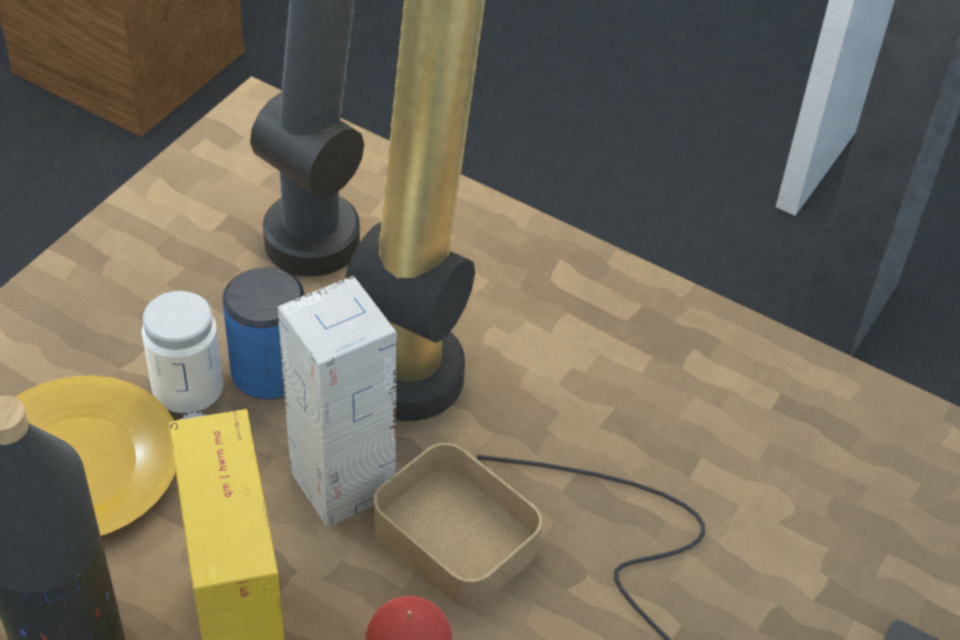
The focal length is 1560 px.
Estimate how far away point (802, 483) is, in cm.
142.8
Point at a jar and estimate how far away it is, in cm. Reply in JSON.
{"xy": [182, 351], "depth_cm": 138.4}
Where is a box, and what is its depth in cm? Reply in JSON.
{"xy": [339, 397], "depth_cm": 125.0}
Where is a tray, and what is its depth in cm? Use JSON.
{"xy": [457, 524], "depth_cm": 137.7}
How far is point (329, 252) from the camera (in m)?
1.552
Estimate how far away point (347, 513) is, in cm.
137.5
